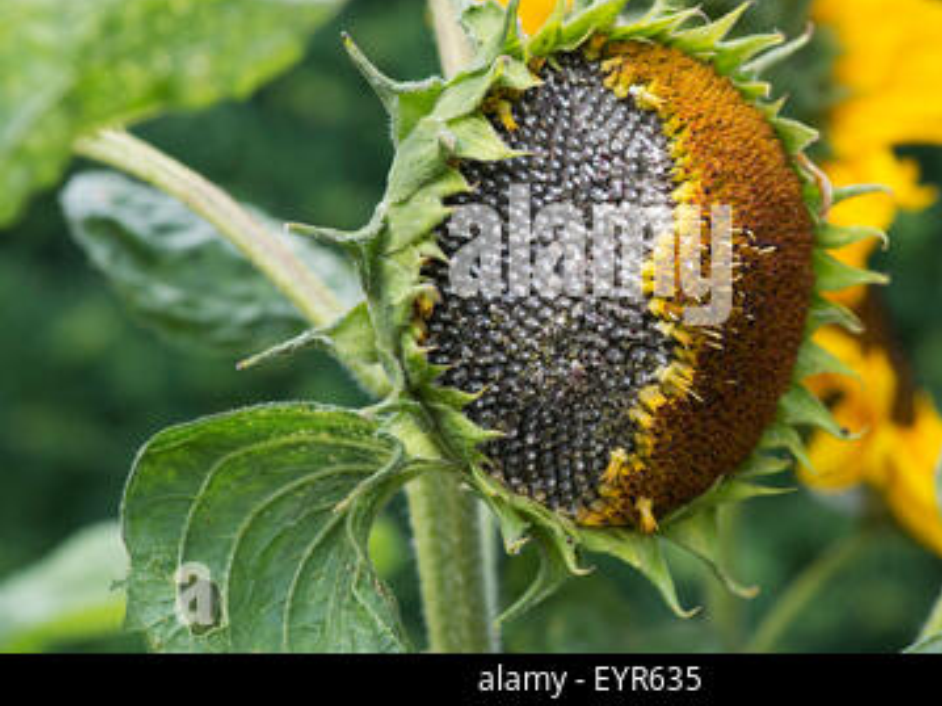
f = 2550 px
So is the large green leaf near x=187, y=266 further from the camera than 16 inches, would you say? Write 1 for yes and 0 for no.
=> 1
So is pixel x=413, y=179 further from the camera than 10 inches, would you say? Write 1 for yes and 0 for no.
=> 1
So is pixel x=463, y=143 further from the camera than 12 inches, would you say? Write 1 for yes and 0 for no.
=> 1
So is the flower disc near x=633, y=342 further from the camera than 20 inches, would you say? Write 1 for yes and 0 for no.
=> 1
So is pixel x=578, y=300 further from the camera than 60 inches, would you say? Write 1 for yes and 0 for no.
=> 0
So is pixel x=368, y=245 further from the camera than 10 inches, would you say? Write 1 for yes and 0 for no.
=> 1
